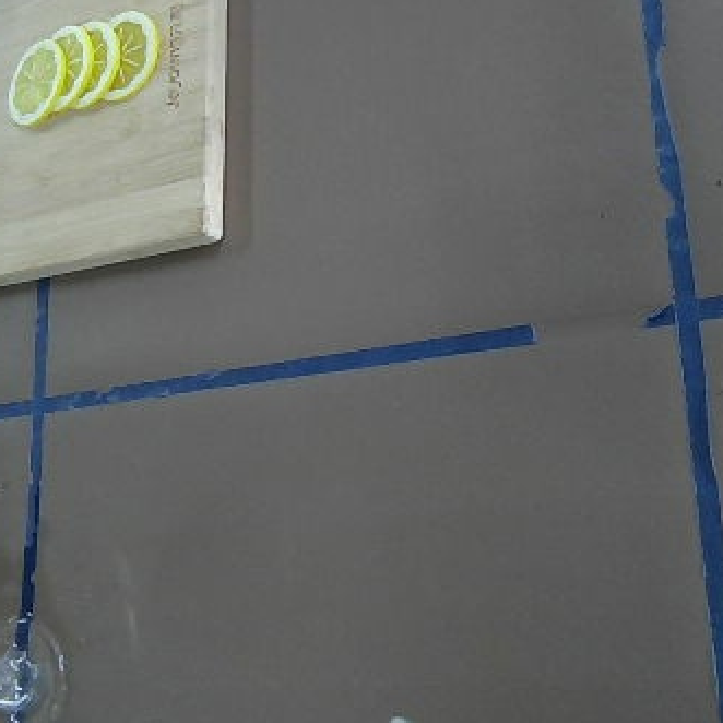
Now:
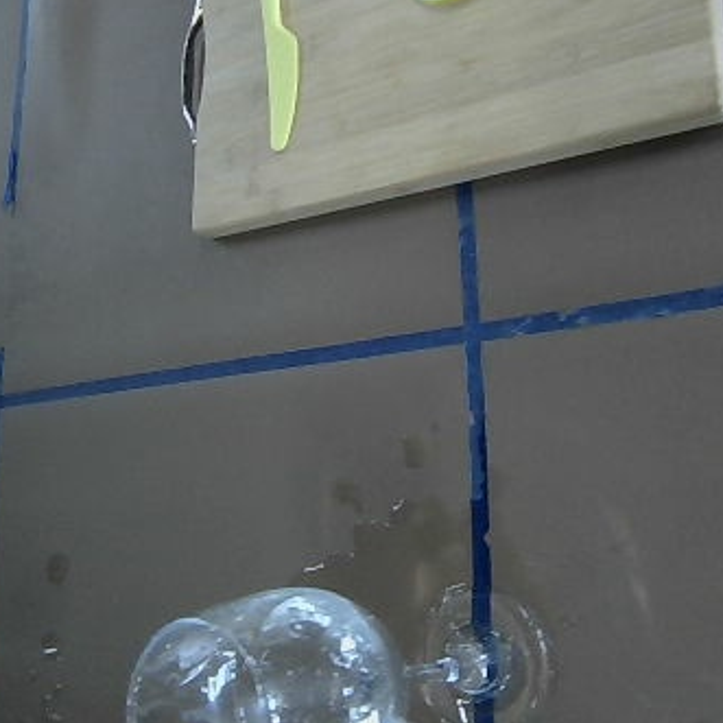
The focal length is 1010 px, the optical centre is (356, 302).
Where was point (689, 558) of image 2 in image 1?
[163, 591]
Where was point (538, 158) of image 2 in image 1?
[88, 263]
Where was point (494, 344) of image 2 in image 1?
[53, 415]
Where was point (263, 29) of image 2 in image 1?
out of view
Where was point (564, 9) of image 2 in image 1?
[113, 142]
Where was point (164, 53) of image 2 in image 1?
out of view
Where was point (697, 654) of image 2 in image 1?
[162, 668]
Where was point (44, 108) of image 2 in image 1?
out of view
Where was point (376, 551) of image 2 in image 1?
out of view
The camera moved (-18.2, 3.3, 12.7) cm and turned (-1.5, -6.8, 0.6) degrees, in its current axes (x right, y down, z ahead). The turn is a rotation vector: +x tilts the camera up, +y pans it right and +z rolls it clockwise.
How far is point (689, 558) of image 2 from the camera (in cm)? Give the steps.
Match in image 1: (163, 591)
Lens distortion: small
Corrected for the turn = (163, 591) rotated by (1.5, 6.8, -0.6) degrees = (289, 560)
Parallax in x = 289 − 689 = -400 px
Pixels from centre = 289 − 356 = -67 px
Depth = (focal length × move right − pixels from centre × move ahead) ÷ parallax = (1010 × (-18.2) − (-67) × 12.7) ÷ (-400) = (-18382 − (-850.9)) ÷ (-400) = -17531.1 ÷ (-400) = 43.8 cm
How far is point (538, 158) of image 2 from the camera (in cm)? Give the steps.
Match in image 1: (88, 263)
Lens distortion: small
Corrected for the turn = (88, 263) rotated by (1.5, 6.8, -0.6) degrees = (212, 240)
Parallax in x = 212 − 538 = -326 px
Pixels from centre = 212 − 356 = -144 px
Depth = (focal length × move right − pixels from centre × move ahead) ÷ parallax = (1010 × (-18.2) − (-144) × 12.7) ÷ (-326) = (-18382 − (-1828.8)) ÷ (-326) = -16553.2 ÷ (-326) = 50.8 cm
